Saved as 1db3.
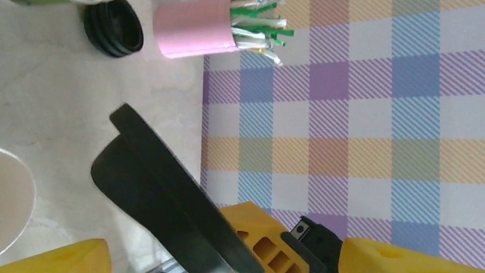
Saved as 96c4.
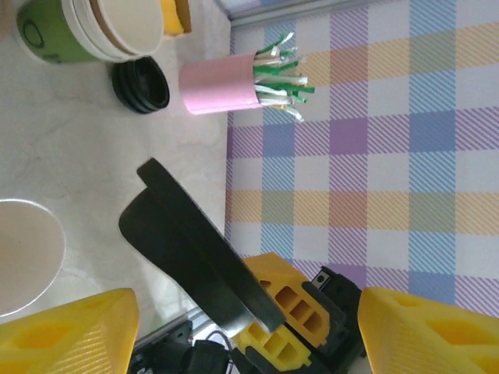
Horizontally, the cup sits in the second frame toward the left.
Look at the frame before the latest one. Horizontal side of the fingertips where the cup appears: left
